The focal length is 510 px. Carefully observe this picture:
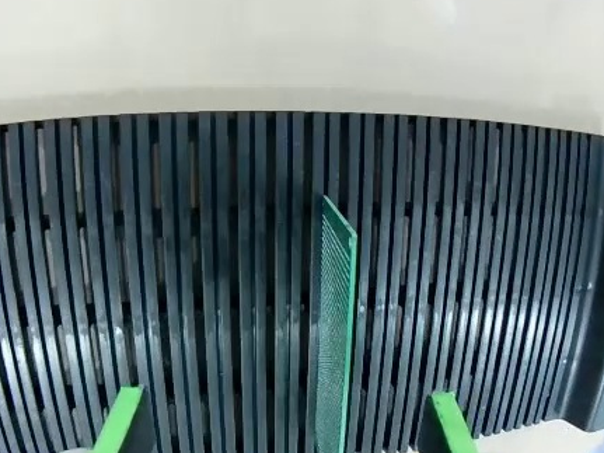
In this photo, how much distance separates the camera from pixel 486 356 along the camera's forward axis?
10.03 inches

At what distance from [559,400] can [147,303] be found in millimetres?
252

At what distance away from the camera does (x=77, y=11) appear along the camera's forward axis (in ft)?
0.64

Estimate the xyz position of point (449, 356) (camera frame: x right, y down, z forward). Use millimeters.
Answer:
(79, 68, 252)

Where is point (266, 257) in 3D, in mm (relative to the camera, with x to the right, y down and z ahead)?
(-15, 13, 216)

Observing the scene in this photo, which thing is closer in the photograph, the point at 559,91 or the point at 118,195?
the point at 118,195

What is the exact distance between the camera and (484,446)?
0.30m

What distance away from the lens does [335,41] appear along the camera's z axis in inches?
8.82

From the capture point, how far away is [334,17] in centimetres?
22.2

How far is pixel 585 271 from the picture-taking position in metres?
0.26

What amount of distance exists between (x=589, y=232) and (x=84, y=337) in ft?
0.88

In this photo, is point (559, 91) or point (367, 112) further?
point (559, 91)

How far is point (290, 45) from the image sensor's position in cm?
22.0

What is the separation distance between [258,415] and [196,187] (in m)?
0.11

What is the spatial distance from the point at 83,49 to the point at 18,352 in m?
0.14

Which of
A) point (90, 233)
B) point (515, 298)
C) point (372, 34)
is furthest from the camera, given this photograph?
point (515, 298)

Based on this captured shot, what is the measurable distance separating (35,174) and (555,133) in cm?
24.8

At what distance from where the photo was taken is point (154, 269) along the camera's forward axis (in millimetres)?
205

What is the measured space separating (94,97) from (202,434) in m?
0.17

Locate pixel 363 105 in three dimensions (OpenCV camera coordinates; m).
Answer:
(0.030, -0.057, 0.234)

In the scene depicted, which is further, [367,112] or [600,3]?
[600,3]

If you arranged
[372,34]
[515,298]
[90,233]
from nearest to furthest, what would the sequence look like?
1. [90,233]
2. [372,34]
3. [515,298]

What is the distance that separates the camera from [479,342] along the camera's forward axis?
252 mm
